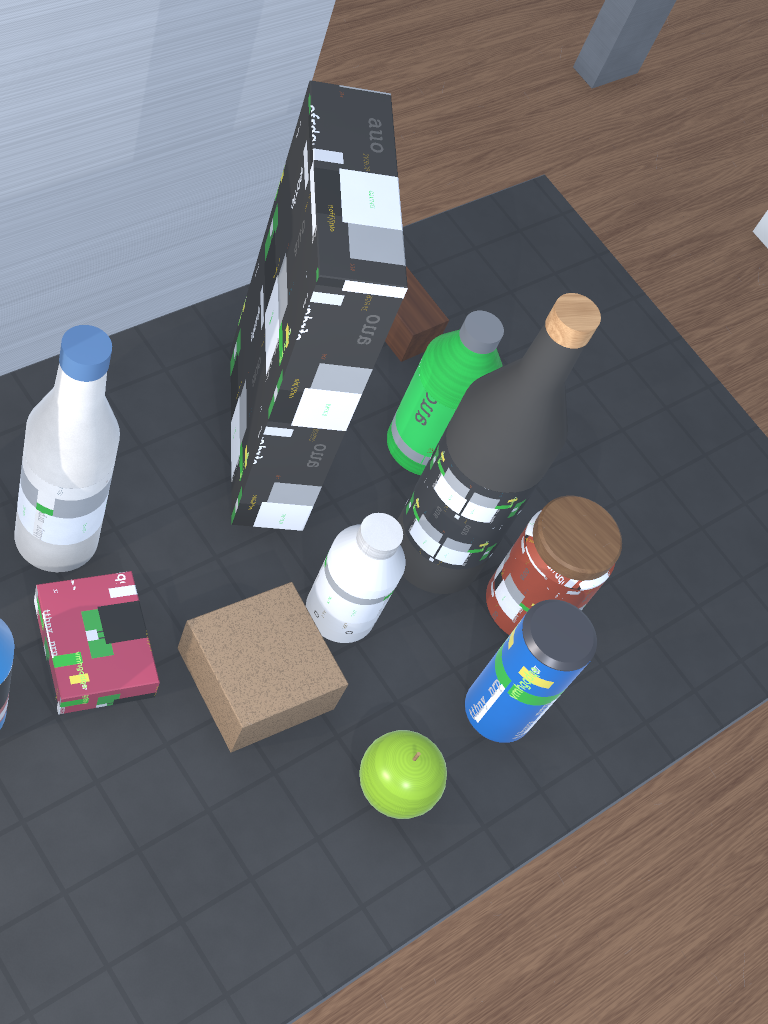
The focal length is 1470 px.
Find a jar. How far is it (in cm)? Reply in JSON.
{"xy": [555, 560], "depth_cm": 103.2}
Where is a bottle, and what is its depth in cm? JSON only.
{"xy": [493, 455], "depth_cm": 97.3}
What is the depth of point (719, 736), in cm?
224.3
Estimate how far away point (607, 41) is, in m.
2.864
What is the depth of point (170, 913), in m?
0.949
